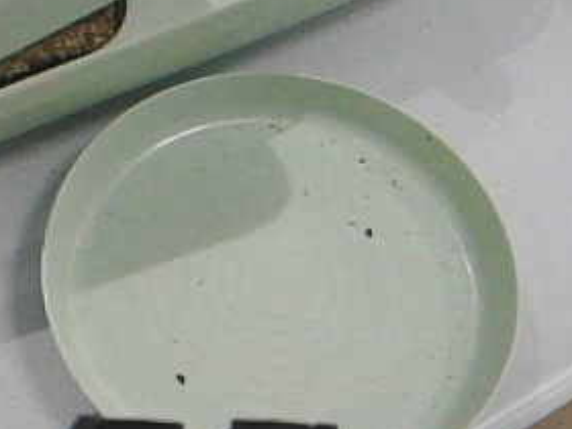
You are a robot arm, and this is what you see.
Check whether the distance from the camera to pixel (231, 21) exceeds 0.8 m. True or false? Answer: False
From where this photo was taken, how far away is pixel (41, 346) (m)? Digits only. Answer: 0.378
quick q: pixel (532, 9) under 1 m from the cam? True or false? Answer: True
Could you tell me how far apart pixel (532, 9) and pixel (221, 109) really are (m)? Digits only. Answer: 0.171
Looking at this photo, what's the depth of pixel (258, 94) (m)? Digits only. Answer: 0.435
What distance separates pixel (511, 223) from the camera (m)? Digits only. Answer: 0.441
